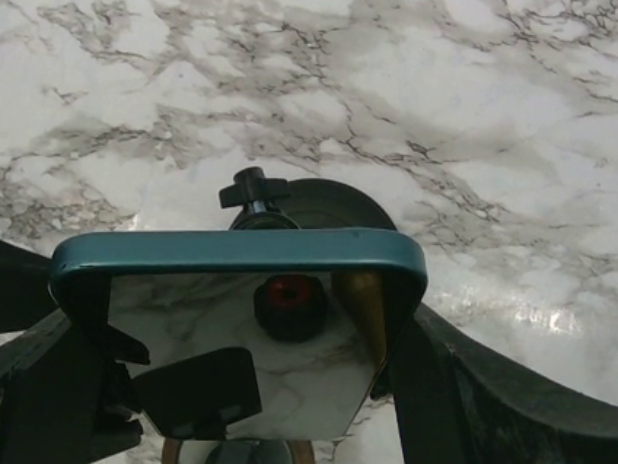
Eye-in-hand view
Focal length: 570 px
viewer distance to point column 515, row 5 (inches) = 14.0
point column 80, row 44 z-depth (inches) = 15.0
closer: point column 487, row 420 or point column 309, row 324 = point column 487, row 420
